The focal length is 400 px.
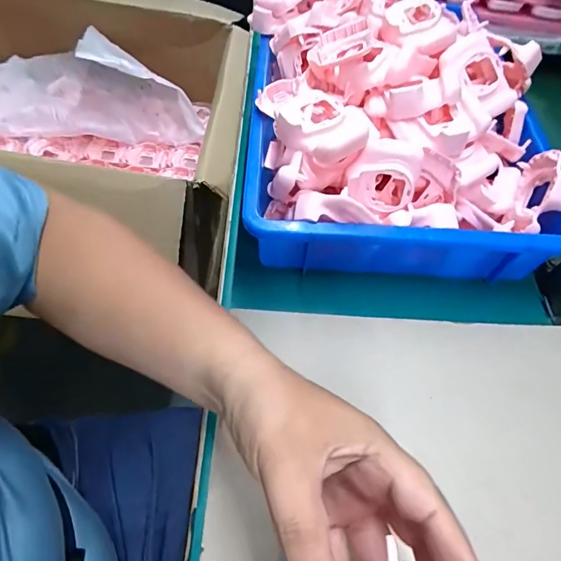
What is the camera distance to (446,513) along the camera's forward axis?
0.183 m

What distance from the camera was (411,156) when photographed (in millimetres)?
318

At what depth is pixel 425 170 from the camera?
34.2 centimetres

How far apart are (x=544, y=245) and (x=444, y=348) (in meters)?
0.115

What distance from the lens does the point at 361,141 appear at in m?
0.313

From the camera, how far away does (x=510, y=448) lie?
1.023 feet

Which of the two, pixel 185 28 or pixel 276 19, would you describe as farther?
pixel 185 28

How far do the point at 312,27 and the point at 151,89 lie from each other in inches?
20.72

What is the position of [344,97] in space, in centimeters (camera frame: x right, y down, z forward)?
(5.8, -16.5, 35.7)

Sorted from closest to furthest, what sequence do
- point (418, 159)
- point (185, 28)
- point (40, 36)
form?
point (418, 159)
point (185, 28)
point (40, 36)

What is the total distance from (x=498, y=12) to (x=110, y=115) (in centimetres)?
68.8

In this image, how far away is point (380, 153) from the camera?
0.321 metres

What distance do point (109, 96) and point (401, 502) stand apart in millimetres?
898

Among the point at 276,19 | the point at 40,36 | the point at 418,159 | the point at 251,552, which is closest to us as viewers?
the point at 251,552

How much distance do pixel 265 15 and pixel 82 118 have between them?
482mm

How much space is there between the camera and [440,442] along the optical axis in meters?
0.309

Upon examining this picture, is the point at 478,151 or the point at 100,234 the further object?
the point at 478,151

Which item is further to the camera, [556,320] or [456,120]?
[556,320]

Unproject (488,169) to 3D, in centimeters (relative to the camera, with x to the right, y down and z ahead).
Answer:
(18.1, -9.7, 34.5)

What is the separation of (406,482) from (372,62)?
338 millimetres

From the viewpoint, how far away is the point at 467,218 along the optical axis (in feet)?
1.172

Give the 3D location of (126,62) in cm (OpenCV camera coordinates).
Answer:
(-28.4, -40.4, 72.7)

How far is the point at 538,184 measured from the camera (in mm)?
377
